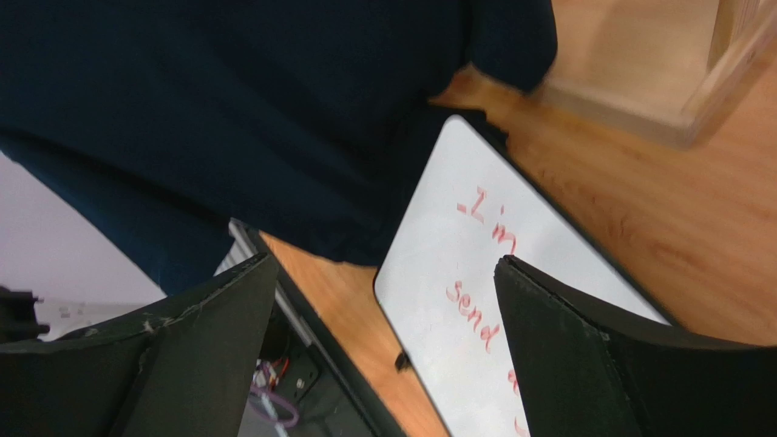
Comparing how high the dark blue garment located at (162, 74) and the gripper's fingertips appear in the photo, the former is higher.
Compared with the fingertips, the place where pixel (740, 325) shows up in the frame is lower.
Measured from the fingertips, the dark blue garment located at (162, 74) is 0.27 meters away.
